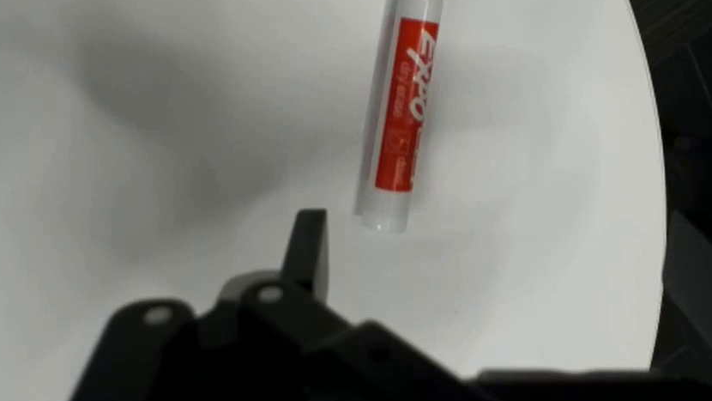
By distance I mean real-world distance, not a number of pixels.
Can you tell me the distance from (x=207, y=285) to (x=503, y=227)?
12.6cm

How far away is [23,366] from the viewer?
0.810ft

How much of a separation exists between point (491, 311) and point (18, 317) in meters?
0.190

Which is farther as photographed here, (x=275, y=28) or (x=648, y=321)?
(x=648, y=321)

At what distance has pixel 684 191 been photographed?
1127mm

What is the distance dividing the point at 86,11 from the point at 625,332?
26.8 centimetres

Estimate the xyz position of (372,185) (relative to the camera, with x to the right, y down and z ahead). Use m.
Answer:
(0.007, -0.006, 0.242)

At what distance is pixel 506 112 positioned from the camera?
25.5cm

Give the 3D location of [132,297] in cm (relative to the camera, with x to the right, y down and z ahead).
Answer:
(-8.6, 3.7, 24.8)

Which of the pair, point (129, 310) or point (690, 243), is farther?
point (690, 243)

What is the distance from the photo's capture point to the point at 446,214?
0.264m

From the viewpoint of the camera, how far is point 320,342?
97 millimetres

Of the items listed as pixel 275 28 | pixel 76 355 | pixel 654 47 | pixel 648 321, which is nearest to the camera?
pixel 275 28

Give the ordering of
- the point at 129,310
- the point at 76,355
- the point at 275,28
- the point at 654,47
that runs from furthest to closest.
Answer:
the point at 654,47
the point at 76,355
the point at 275,28
the point at 129,310

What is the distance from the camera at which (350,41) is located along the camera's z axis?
0.770 ft

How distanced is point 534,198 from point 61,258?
190 mm

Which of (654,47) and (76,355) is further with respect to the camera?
(654,47)

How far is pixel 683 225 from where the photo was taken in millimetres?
148

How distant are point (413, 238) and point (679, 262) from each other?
125 millimetres

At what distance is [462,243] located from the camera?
0.883ft

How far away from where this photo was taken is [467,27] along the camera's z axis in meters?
0.242

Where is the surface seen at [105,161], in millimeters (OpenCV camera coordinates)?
(-90, -15, 231)

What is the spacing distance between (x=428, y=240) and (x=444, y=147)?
41 millimetres
